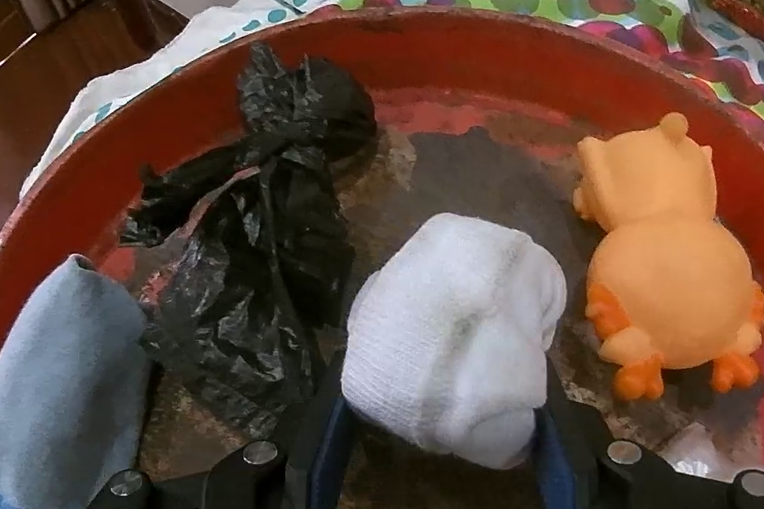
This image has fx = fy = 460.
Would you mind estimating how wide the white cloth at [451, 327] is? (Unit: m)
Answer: Around 0.042 meters
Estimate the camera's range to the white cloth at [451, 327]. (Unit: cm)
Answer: Around 8.8 centimeters
